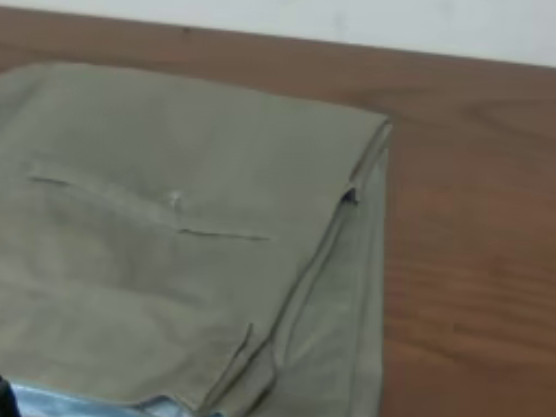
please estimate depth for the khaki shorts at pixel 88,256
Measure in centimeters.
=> The khaki shorts at pixel 88,256 sits about 32.8 cm away.
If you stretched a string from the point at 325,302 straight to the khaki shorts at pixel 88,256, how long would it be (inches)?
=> Estimated: 4.3 in.
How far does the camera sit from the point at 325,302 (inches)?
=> Estimated at 13.1 in.
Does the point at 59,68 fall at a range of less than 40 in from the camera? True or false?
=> true
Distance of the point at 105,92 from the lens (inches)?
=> Roughly 16.9 in.
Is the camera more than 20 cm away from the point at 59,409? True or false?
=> true
